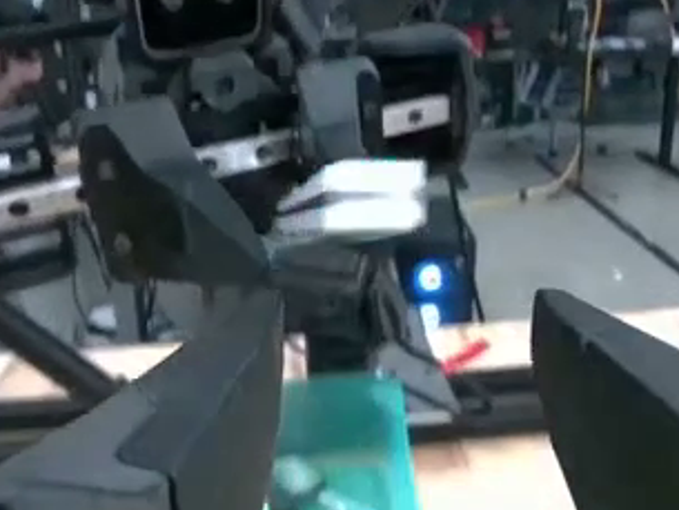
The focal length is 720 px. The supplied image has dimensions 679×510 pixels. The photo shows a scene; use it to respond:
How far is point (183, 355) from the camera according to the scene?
8.4 centimetres

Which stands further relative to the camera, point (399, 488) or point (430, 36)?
point (399, 488)

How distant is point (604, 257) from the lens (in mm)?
3152

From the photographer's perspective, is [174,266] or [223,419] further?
[174,266]

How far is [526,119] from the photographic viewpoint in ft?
16.191

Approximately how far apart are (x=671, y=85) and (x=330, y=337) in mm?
4509

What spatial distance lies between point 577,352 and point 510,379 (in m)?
0.527

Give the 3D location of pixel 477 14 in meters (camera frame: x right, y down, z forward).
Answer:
(0.743, -1.293, 3.796)

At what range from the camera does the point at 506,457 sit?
0.535m

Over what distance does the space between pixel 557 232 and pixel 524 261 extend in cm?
42.3

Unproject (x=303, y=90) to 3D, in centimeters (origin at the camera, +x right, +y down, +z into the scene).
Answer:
(-1.1, -5.4, 23.3)

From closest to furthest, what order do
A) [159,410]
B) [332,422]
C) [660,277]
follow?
[159,410]
[332,422]
[660,277]

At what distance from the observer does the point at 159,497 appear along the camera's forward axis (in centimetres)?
5.7

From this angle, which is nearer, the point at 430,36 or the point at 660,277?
the point at 430,36

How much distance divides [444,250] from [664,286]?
4.181 feet

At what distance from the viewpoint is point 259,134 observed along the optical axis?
0.828ft

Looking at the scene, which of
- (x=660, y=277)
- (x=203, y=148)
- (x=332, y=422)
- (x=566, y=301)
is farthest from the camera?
(x=660, y=277)

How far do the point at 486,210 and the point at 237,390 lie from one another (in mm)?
3837

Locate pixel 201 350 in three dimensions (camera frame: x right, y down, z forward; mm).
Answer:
(-16, 11, 84)

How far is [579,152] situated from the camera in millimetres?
4262

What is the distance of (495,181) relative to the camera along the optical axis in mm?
4283

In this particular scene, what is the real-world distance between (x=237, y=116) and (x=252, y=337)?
0.169 metres

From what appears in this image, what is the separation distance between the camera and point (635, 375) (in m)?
0.079
